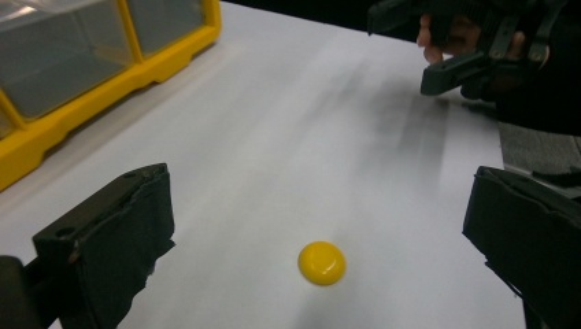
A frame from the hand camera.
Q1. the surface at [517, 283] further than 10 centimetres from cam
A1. No.

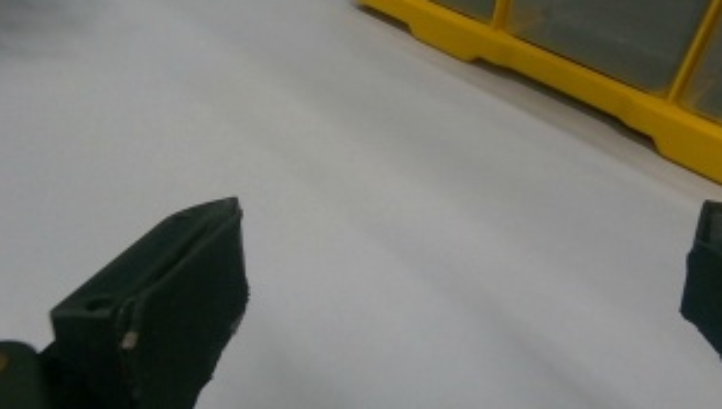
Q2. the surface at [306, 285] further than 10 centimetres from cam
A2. Yes.

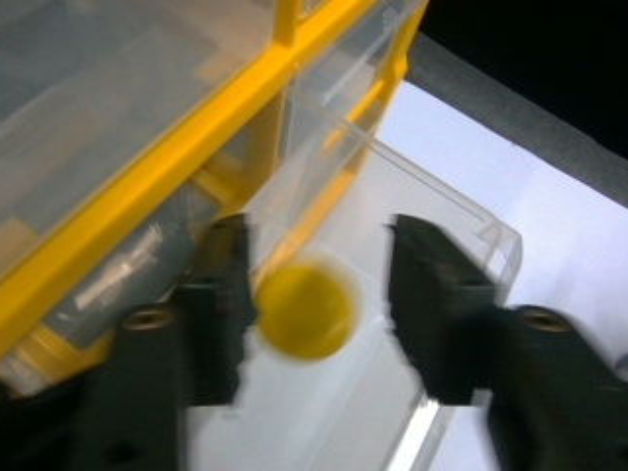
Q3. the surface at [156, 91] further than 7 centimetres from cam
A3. Yes.

